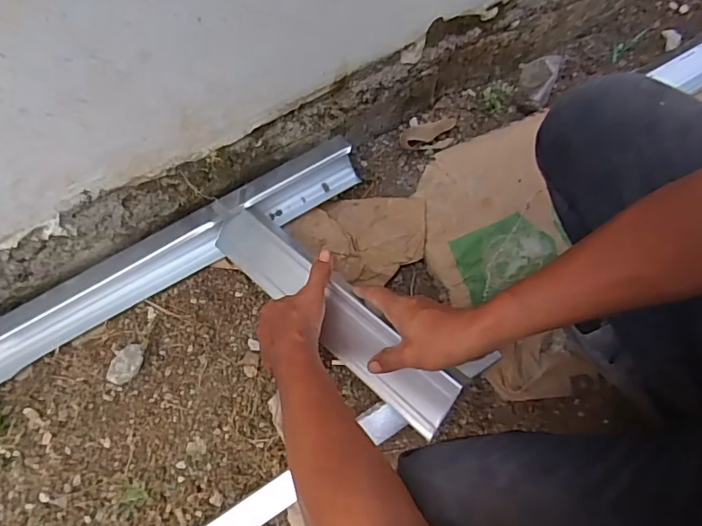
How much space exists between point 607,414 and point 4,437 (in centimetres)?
86.4

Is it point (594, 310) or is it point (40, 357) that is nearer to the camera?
point (594, 310)

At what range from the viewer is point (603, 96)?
44.8 cm

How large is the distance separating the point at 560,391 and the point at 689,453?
0.962 ft

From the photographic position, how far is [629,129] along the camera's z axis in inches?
17.32

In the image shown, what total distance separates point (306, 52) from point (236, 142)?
0.492ft

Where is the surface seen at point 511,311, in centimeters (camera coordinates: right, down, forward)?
(14.8, 4.5, 45.9)

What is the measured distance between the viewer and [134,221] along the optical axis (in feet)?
2.129

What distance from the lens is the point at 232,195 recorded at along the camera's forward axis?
69.3 centimetres

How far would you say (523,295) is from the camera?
456 millimetres

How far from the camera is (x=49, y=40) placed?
0.413 metres

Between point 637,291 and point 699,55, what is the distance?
58.9cm

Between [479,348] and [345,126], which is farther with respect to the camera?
[345,126]

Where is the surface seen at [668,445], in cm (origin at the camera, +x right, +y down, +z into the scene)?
(27.0, 15.6, 42.5)

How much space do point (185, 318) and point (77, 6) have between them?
43.7 cm

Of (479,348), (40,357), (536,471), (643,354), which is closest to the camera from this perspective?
(536,471)

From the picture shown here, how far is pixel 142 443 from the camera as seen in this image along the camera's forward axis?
0.700 m

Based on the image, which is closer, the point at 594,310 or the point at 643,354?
the point at 594,310

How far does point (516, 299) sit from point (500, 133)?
40.4 cm

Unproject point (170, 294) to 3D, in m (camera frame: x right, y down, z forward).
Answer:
(-0.264, 0.046, 0.730)

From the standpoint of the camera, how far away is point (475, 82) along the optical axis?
84.1 cm

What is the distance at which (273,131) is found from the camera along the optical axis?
674 mm

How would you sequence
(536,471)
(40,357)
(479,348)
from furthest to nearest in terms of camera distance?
(40,357) > (479,348) > (536,471)
